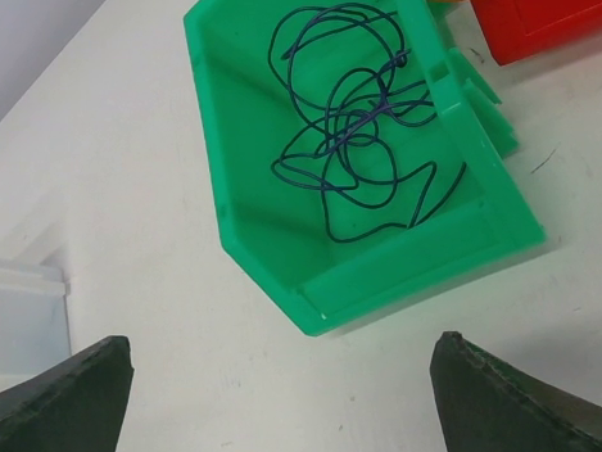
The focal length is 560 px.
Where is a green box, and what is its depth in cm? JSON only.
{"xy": [329, 280], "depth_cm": 25.4}
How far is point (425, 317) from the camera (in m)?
0.27
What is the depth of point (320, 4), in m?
0.29
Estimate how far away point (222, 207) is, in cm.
25.8
